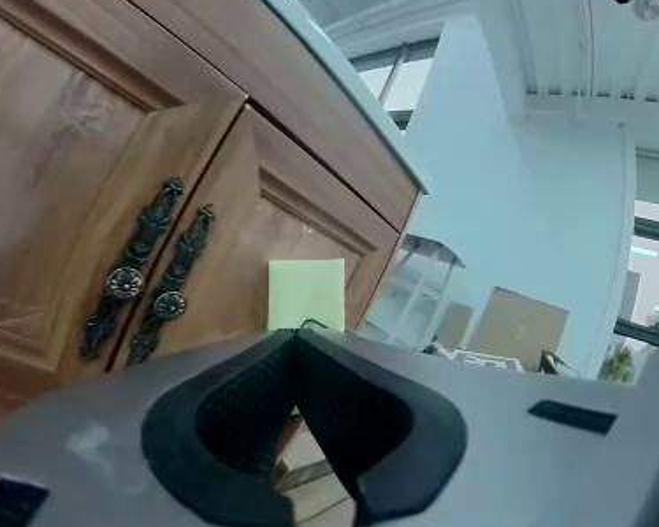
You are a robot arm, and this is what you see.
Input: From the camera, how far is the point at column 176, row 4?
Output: 0.3 feet
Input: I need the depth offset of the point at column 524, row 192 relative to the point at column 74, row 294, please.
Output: 6.3 feet
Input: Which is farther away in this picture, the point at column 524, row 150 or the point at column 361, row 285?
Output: The point at column 524, row 150
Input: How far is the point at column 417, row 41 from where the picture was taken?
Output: 11.7 feet
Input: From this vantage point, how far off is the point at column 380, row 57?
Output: 13.2 feet
